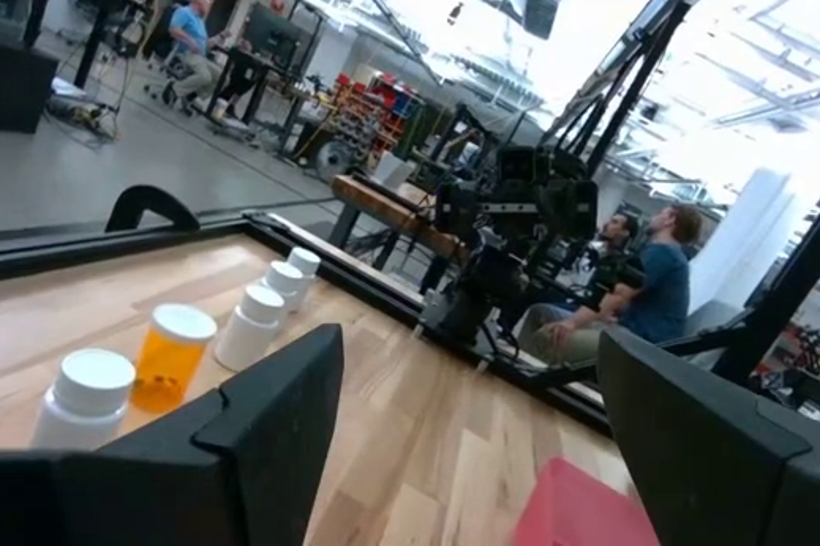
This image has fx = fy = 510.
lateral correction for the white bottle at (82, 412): left
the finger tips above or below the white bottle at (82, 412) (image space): above
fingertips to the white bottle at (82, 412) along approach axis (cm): 12
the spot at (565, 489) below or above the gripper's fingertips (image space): below
